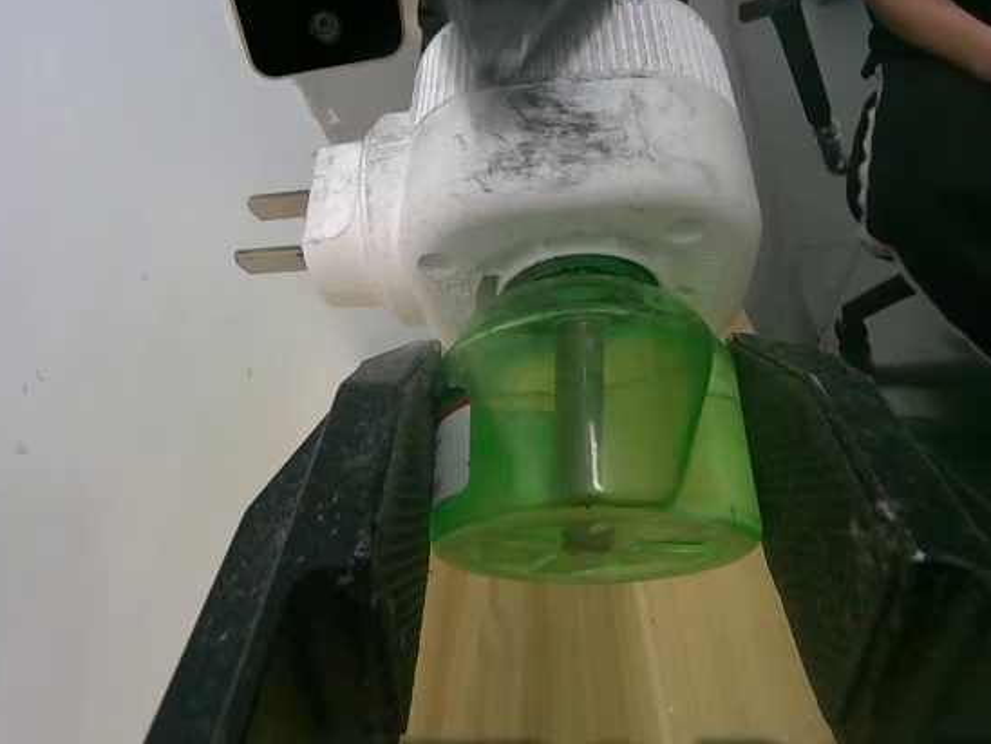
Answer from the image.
Q: Please work out how wide the green bottle is. In m, please. Return JSON.
A: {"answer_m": 0.035}
